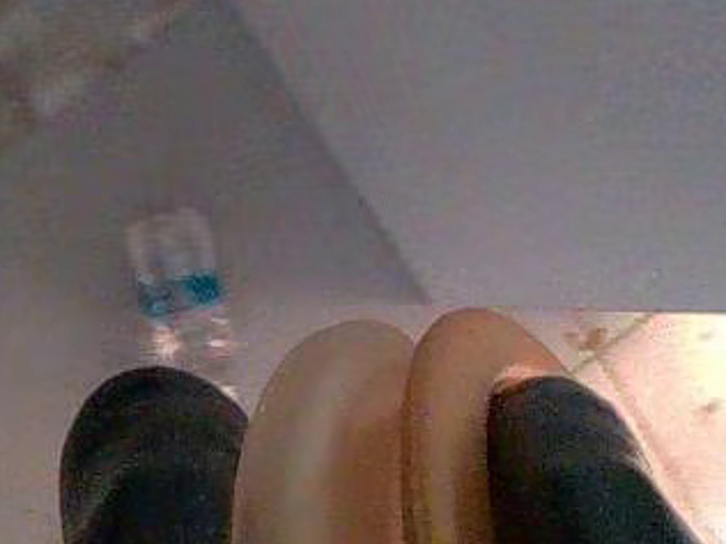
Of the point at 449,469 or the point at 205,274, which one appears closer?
the point at 449,469

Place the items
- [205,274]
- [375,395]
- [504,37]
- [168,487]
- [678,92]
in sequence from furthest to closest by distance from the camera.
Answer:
1. [205,274]
2. [504,37]
3. [678,92]
4. [375,395]
5. [168,487]

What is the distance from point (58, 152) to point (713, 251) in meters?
0.448

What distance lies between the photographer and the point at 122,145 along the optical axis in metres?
0.647

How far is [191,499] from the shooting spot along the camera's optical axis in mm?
66

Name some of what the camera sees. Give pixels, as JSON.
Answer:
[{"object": "small water bottle", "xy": [175, 283]}]

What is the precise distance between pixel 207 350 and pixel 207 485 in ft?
1.866

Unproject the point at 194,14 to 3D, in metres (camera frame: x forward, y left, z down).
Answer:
(0.662, 0.118, -0.177)

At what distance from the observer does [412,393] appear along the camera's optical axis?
3.47 inches

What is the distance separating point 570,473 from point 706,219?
0.951 ft

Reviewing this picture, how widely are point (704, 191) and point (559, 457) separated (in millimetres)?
280

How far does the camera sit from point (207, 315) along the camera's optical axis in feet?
2.073

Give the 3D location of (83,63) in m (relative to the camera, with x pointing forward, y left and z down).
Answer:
(0.644, 0.192, -0.142)

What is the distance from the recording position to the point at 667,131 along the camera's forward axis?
1.067 ft

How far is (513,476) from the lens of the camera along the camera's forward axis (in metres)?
0.074

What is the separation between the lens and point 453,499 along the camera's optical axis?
7.5 cm

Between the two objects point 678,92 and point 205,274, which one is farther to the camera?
point 205,274

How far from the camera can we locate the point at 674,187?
1.123 feet
